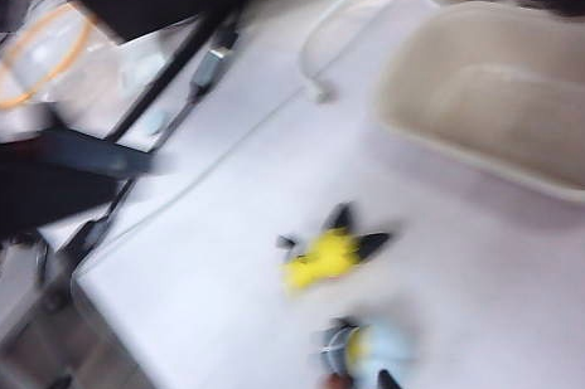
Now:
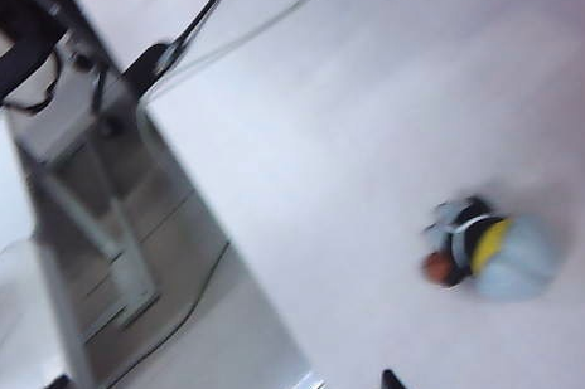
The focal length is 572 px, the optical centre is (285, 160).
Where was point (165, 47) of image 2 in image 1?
[94, 223]
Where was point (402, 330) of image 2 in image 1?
out of view
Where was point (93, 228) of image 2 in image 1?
out of view
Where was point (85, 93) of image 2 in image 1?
[30, 270]
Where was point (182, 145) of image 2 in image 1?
[114, 311]
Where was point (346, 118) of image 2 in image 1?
[247, 267]
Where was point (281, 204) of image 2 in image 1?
[202, 350]
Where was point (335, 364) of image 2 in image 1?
out of view
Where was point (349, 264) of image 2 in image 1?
out of view
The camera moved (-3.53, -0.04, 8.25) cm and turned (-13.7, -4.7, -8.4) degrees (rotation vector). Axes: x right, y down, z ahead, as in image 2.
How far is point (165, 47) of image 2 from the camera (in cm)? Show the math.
Match in image 1: (94, 223)
Lens distortion: small
Without the rotation = (94, 223) rotated by (13.7, 4.7, 8.4) degrees = (147, 61)
Parallax in x = 147 - 165 = -18 px
Pixels from centre = 147 - 285 = -138 px
Depth = (focal length · move right - pixels from centre · move ahead) / parallax = (572 · (-3.53) - (-138) · 8.25) / (-18) = (-2019.16 - (-1138.5)) / (-18) = -880.66 / (-18) = 48.9 cm
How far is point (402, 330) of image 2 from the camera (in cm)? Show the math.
Match in image 1: out of view, so can't triangulate
Depth ≈ 28.8 cm
